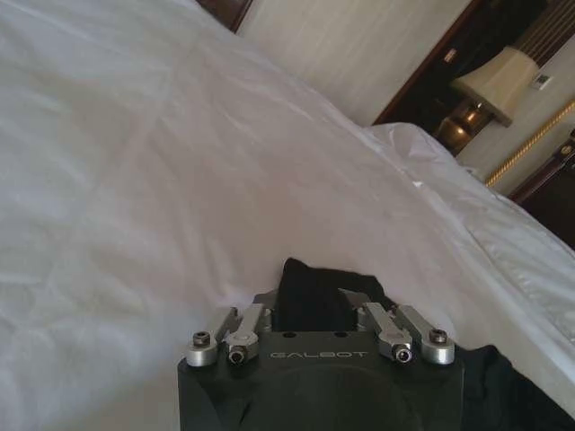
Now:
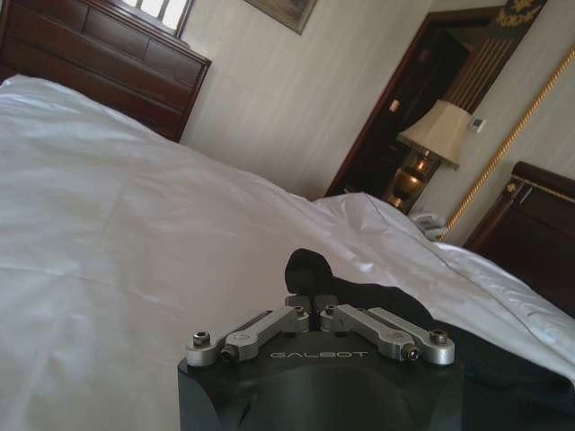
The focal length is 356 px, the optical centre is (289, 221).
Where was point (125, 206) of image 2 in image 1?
[200, 51]
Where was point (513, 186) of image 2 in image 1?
[568, 148]
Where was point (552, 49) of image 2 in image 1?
out of view
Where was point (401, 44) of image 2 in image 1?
out of view
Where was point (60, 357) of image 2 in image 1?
[165, 124]
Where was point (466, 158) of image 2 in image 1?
[521, 115]
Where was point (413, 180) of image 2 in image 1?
[460, 131]
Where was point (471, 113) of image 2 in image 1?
[539, 66]
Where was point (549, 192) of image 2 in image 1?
out of view
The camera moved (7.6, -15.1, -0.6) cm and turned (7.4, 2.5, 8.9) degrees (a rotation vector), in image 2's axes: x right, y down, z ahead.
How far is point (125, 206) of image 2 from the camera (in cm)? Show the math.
Match in image 1: (200, 51)
Lens distortion: small
With the camera's turn undone = (200, 51) rotated by (-7.4, -2.5, -8.9) degrees = (167, 119)
Shift in y = 119 - 206 = -87 px
Pixels from centre = 119 - 221 = -102 px
Depth = (focal length · move down - pixels from centre · move ahead) / shift = (356 · (-15.1) - (-102) · (-0.6)) / (-87) = (-5375.6 - 61.2) / (-87) = -5436.8 / (-87) = 62.5 cm
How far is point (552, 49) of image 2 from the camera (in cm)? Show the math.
Match in image 1: out of view, so can't triangulate
Estimated depth ≈ 199.1 cm
